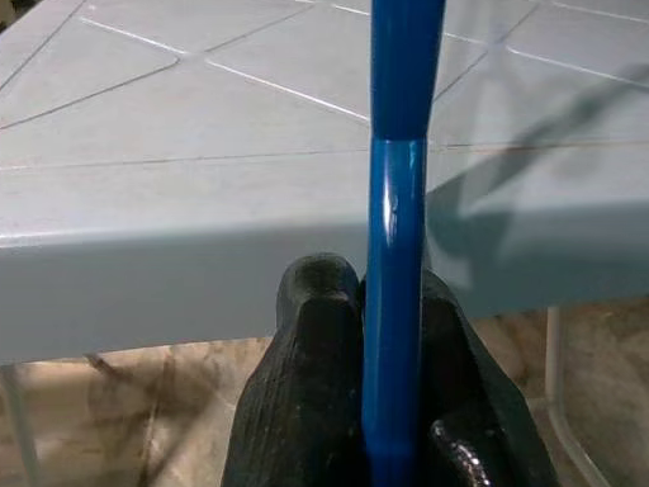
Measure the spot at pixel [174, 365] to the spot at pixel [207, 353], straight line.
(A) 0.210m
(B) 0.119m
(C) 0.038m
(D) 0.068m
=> (D) 0.068m
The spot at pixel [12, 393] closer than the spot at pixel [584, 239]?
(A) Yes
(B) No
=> (B) No
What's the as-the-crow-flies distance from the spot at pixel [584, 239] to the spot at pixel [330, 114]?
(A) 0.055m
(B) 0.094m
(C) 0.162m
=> (B) 0.094m
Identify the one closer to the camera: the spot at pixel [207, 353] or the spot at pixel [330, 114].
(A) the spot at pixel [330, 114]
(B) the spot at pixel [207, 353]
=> (A) the spot at pixel [330, 114]
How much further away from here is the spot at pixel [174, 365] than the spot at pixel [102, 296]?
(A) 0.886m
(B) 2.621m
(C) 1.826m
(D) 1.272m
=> (A) 0.886m
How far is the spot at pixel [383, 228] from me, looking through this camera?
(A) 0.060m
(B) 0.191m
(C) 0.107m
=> (A) 0.060m
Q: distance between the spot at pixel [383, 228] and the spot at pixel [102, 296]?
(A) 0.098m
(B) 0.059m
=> (A) 0.098m
